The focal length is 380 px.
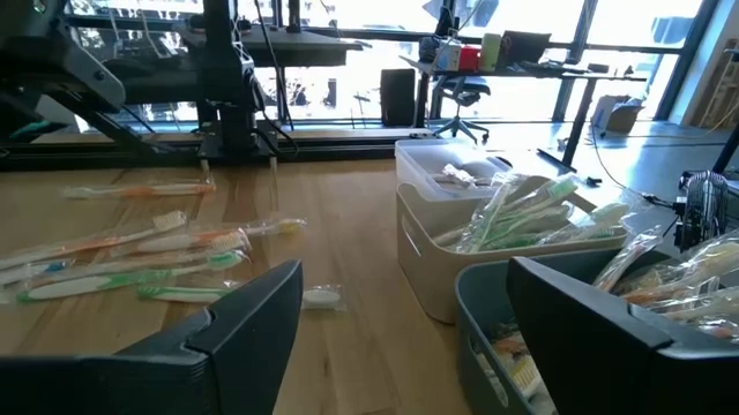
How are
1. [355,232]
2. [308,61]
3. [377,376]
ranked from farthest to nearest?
[308,61], [355,232], [377,376]

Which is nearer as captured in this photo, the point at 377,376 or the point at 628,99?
the point at 377,376

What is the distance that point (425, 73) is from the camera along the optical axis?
2405 mm

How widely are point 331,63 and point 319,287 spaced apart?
880mm

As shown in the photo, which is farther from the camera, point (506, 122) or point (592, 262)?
point (506, 122)

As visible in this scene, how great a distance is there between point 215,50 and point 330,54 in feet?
1.900

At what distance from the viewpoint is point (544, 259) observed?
29.3 centimetres

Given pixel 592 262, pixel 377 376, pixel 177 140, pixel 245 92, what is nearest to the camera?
pixel 377 376

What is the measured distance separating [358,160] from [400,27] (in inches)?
120.79

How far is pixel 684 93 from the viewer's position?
13.959 feet

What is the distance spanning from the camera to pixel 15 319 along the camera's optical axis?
30.3cm

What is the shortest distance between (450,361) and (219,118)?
51.0 cm

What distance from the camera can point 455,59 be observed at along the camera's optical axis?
2.207 metres

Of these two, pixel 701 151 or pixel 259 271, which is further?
pixel 701 151

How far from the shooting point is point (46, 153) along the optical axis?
570 millimetres

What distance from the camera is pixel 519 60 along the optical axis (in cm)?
246.4

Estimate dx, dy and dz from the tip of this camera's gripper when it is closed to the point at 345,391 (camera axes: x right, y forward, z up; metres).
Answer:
(-0.033, 0.157, -0.112)

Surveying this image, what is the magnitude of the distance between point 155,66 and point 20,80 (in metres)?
0.776

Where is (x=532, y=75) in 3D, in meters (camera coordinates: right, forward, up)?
(0.984, 2.356, 0.837)

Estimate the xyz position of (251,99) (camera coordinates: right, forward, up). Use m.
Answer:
(-0.199, 0.591, 0.171)

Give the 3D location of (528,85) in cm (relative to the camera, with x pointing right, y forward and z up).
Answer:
(148.3, 366.2, 119.8)

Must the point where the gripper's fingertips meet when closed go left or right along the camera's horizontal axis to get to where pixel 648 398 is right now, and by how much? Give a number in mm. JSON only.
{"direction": "right", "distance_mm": 33}

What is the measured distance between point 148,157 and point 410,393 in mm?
546

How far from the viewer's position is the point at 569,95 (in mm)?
3721

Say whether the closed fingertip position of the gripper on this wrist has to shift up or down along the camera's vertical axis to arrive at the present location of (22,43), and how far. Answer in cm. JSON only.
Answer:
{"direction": "up", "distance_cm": 12.3}

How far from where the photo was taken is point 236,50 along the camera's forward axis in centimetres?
54.6

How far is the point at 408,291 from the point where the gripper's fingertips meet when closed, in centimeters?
26.6
